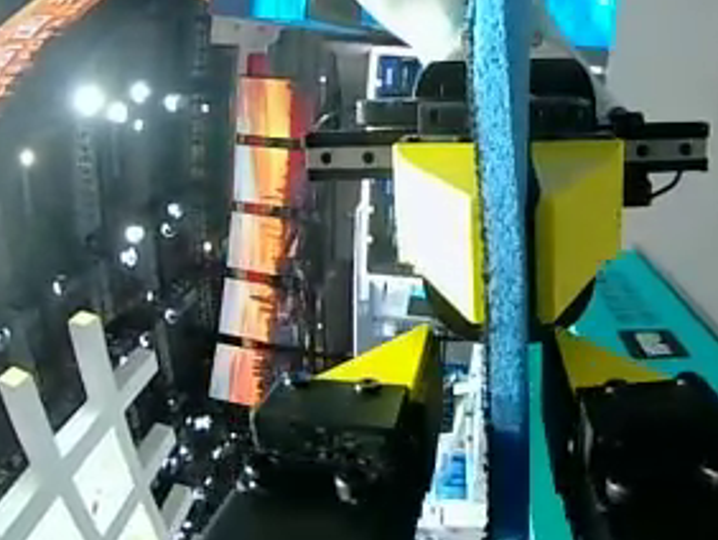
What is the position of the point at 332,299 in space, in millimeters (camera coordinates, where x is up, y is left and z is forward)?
(-383, 354, 7008)

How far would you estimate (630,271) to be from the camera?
0.581m

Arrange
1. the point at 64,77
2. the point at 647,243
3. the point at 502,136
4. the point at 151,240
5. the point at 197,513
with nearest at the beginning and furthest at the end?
1. the point at 502,136
2. the point at 647,243
3. the point at 64,77
4. the point at 151,240
5. the point at 197,513

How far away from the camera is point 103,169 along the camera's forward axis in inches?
206.88

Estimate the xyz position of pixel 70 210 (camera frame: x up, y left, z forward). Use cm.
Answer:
(38.7, 297.2, 491.0)

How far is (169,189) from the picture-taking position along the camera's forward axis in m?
6.463

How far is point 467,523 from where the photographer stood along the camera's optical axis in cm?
508.1

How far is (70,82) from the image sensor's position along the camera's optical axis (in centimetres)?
436.8

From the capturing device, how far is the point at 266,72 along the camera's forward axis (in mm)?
6243

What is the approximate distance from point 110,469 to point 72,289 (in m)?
1.946

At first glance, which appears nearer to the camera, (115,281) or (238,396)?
(115,281)

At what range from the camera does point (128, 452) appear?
5430mm

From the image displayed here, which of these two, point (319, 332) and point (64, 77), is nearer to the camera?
point (64, 77)

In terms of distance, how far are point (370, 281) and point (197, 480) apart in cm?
409.2

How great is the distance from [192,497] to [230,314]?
2.681 metres

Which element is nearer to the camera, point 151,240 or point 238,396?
point 151,240

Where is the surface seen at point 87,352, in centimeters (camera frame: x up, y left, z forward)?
(-97.4, 278.7, 496.7)

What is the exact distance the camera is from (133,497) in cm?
534.5

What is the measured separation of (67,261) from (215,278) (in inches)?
98.22

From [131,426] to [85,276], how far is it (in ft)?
6.333

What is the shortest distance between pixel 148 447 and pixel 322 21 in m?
5.683

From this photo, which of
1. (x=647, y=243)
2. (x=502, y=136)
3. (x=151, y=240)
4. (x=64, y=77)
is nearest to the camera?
(x=502, y=136)

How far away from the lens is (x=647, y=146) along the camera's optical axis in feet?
0.496
